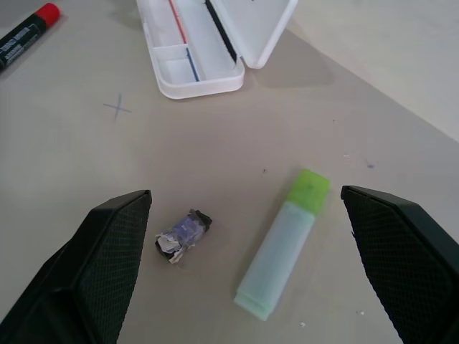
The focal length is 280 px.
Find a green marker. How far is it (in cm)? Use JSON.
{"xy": [267, 276], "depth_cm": 19.1}
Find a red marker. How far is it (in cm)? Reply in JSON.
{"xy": [15, 43], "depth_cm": 29.1}
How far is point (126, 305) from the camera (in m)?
0.075
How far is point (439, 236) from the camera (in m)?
0.064
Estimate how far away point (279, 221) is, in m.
0.213
